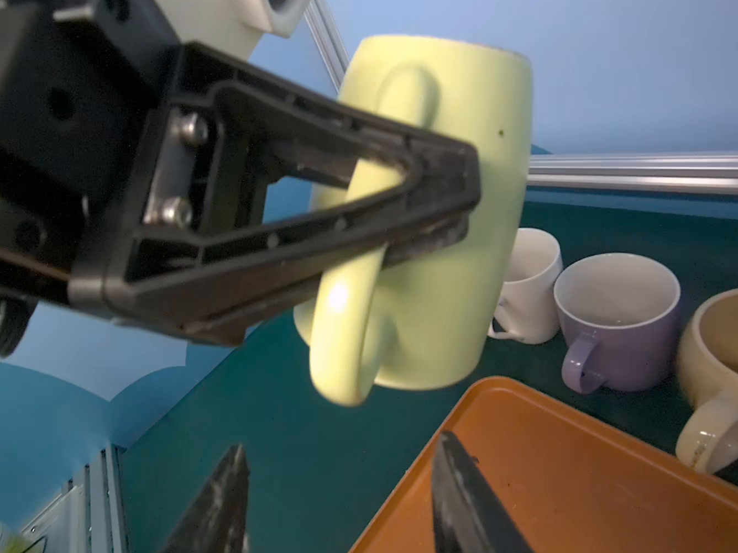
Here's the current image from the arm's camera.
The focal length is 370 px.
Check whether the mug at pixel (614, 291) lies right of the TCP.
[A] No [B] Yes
[B]
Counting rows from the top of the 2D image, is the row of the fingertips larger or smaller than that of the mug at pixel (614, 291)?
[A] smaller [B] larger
[B]
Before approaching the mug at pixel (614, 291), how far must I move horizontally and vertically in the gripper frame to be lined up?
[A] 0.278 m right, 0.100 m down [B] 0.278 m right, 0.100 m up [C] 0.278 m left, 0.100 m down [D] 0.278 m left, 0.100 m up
[A]
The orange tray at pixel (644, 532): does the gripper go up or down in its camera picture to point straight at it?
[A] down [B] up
[A]
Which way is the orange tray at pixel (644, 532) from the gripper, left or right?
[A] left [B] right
[B]
